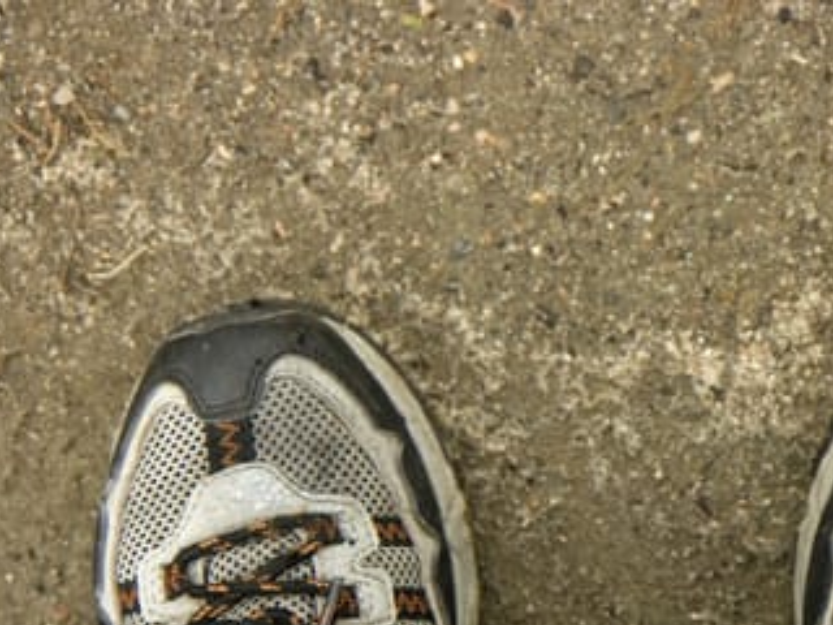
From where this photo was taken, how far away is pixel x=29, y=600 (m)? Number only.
0.613
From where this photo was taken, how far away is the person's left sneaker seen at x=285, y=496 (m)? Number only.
0.590
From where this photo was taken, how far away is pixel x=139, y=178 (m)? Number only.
0.603
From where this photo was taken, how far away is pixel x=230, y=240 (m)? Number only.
0.602
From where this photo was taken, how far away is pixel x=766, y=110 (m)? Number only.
0.593
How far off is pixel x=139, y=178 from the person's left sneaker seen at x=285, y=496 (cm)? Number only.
11.0
